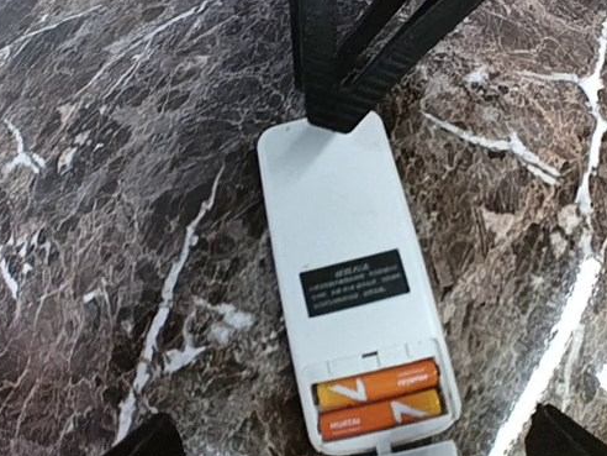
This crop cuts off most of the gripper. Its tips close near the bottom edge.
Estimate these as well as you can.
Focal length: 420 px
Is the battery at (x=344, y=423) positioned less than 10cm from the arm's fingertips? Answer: Yep
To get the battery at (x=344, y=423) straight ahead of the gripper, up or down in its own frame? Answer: down
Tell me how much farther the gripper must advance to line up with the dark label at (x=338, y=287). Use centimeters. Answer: 6
